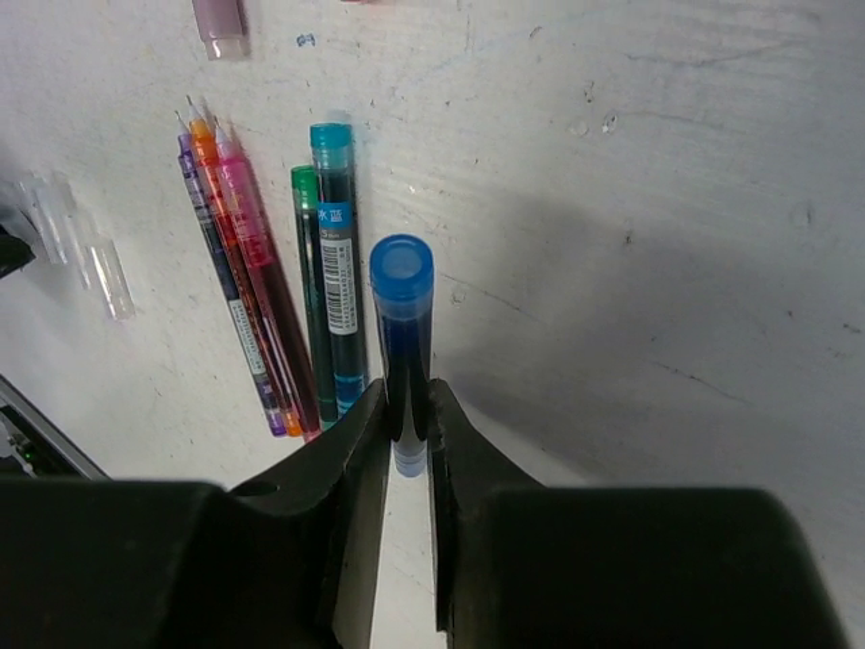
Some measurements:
### Tell me whether the green pen at <304, 183> or the cap at <223, 41> is closer to the end effector's fingertips.
green pen

